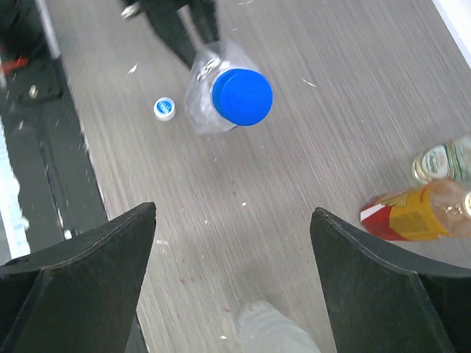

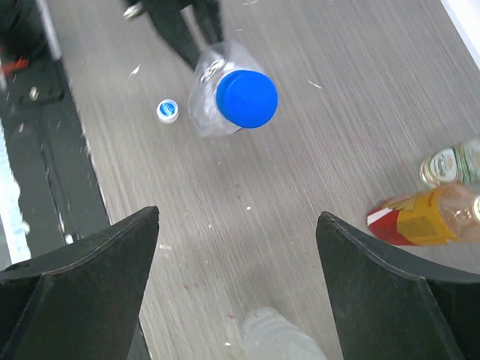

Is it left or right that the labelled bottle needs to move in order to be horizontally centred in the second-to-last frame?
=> Left.
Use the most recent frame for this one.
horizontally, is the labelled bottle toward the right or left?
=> Right.
